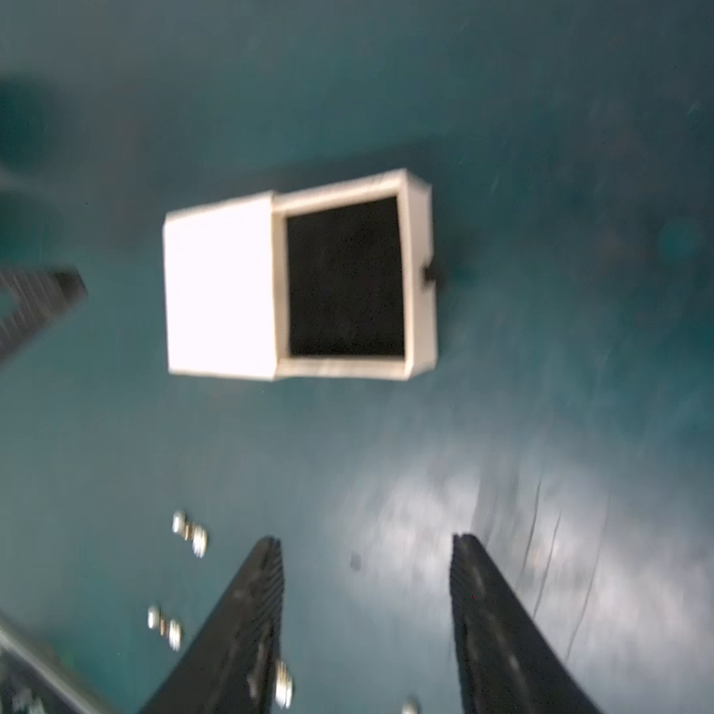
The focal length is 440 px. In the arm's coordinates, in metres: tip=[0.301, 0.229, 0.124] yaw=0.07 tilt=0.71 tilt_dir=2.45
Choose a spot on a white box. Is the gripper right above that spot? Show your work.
White box: pixel (251, 324)
Where the gripper would land: (493, 440)
Offset right in the picture ~ -0.107 m
Offset up in the picture ~ 0.047 m
Picture right, in the arm's axes = (cos(yaw), sin(yaw)) = (cos(0.07), sin(0.07)) = (0.998, 0.070)
Picture up, in the arm's axes = (-sin(yaw), cos(yaw)) = (-0.070, 0.998)
Move = offset right * picture right + offset up * picture up = -0.107 * (0.998, 0.070) + 0.047 * (-0.070, 0.998) = (-0.110, 0.039) m
Target = tip + move = (0.301, 0.229) + (-0.110, 0.039) = (0.191, 0.268) m
Distance to move = sqrt((-0.110)**2 + 0.039**2) = 0.117 m
Lined up (within 0.02 m)? 0.117 >= 0.02, so no
